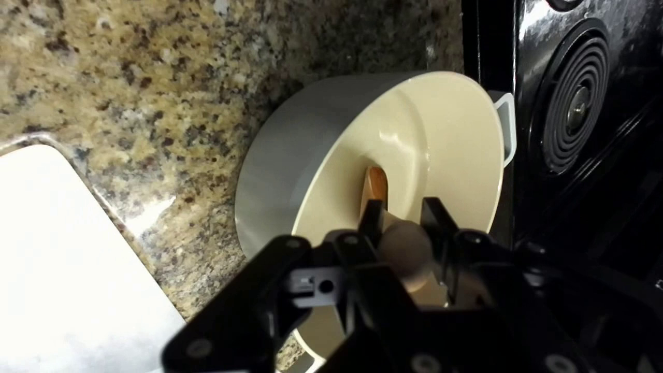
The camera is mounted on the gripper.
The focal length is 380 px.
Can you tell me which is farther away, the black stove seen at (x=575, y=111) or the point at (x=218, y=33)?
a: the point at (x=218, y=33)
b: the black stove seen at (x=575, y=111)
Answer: b: the black stove seen at (x=575, y=111)
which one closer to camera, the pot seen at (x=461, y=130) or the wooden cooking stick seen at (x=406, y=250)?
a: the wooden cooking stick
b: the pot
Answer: a: the wooden cooking stick
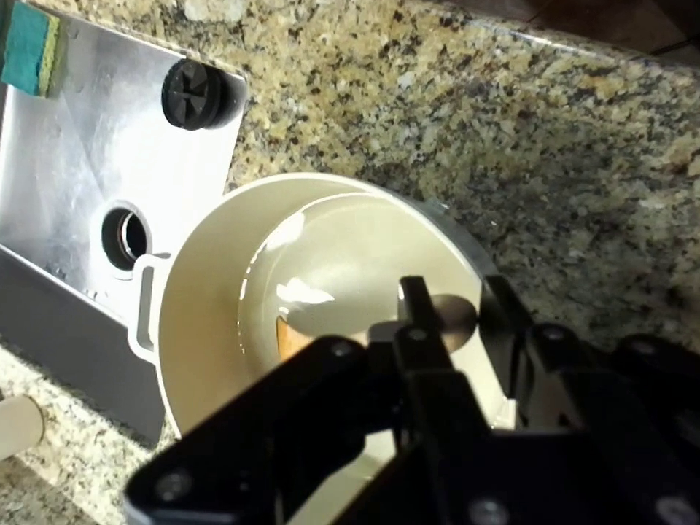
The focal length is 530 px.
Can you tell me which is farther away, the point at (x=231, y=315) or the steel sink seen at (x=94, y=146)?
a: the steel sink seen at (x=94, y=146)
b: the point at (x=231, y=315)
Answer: a: the steel sink seen at (x=94, y=146)
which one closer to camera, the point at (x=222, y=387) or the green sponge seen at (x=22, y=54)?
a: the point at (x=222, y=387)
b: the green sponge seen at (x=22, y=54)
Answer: a: the point at (x=222, y=387)
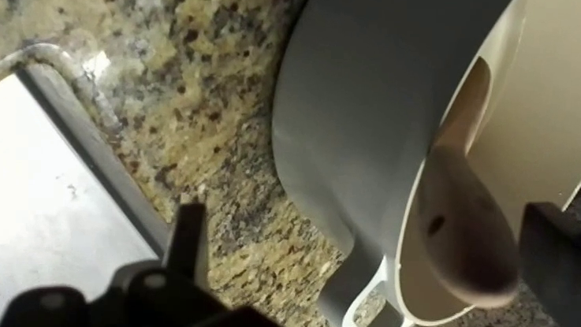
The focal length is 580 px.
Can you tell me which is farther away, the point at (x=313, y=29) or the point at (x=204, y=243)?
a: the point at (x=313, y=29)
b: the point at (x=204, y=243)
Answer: a: the point at (x=313, y=29)
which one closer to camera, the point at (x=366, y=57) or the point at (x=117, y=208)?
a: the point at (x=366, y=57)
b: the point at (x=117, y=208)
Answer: a: the point at (x=366, y=57)
